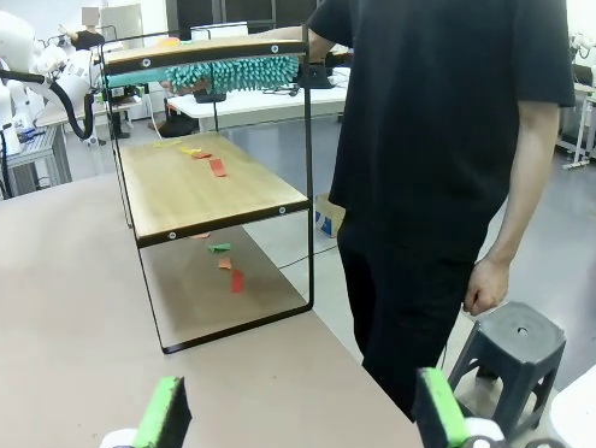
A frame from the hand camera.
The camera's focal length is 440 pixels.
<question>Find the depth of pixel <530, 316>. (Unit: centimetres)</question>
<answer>approximately 117.0 centimeters</answer>
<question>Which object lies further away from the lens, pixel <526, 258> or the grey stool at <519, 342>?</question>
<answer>pixel <526, 258></answer>
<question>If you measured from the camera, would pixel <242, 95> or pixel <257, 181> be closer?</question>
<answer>pixel <257, 181></answer>
